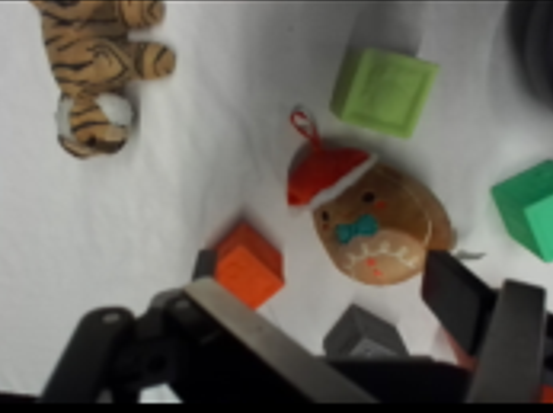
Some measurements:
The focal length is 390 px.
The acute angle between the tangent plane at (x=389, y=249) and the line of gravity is 73 deg.
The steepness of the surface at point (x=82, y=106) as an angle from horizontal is 20 deg.
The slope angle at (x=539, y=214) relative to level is 3 deg.
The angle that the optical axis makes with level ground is 70 deg.
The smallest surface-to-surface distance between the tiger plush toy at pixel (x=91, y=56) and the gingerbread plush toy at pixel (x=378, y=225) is 4 in.
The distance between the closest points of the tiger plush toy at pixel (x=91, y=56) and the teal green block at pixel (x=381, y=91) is 5 in.
